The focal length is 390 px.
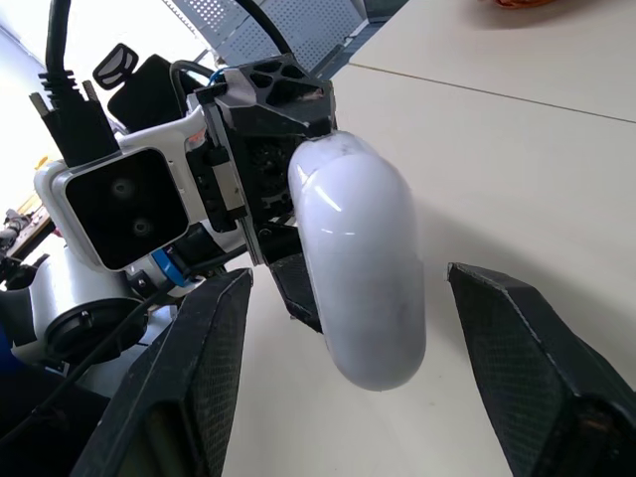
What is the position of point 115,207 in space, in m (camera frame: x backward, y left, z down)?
(-0.156, 0.082, -0.012)

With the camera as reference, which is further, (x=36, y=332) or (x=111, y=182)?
(x=36, y=332)

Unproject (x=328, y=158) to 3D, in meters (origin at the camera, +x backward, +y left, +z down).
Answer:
(-0.077, -0.002, -0.016)

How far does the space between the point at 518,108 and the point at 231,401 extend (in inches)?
13.25

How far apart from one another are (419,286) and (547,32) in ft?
1.300

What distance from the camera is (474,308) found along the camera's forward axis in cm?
8.7

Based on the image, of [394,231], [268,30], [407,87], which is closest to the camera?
[394,231]

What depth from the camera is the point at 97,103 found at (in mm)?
151

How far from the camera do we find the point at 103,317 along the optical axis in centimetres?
28.4

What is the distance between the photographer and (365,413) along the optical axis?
0.759 feet

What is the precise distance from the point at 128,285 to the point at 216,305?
26.0 cm

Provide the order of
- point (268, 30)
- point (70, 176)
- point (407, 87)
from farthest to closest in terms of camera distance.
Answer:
point (407, 87) > point (268, 30) > point (70, 176)

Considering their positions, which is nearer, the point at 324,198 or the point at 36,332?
the point at 324,198

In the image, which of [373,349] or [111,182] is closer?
[373,349]

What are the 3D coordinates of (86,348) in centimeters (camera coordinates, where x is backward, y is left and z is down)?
(-28.5, 17.1, 8.2)

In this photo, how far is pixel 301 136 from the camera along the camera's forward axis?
0.314 ft

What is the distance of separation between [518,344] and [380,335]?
0.97 inches

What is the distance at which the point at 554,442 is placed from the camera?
0.061 metres

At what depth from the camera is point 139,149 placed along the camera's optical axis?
0.511ft

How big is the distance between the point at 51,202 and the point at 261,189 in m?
0.081

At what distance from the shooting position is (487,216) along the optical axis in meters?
0.277

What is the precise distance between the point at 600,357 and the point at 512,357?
0.014 metres

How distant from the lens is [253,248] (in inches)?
7.37
